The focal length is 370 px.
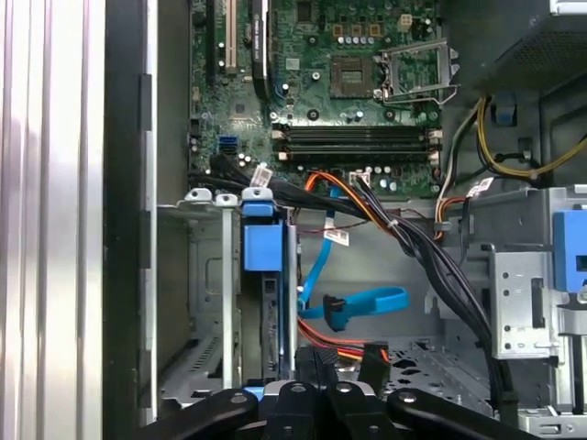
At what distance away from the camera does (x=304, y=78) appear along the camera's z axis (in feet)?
1.167

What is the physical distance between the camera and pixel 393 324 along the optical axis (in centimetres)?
36.7

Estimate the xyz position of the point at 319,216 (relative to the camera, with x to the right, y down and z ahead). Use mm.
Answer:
(28, -7, 364)

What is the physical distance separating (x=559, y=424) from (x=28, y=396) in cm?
44.5

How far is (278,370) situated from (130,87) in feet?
0.589

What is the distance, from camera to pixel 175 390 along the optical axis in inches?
8.61

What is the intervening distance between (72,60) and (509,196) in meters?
0.423

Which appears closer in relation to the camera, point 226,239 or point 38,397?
point 226,239

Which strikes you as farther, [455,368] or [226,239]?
[455,368]

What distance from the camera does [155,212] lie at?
199 millimetres

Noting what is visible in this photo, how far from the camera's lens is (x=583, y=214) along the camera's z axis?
0.199 m

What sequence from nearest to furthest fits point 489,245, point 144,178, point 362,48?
point 144,178
point 489,245
point 362,48

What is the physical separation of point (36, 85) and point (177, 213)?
0.849ft

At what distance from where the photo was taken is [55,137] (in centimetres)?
37.0

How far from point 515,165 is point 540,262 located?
19.5cm

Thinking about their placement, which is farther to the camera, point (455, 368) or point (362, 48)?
point (362, 48)

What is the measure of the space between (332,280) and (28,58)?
388mm

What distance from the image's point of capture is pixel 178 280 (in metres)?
0.323

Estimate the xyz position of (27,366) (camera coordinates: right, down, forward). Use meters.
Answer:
(-0.264, 0.143, 0.361)

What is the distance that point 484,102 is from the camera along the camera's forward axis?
0.343 meters

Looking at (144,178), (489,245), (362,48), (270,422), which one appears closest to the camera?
(270,422)

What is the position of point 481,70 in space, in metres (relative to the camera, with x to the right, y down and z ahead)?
(0.155, -0.125, 0.293)

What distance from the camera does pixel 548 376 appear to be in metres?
0.210
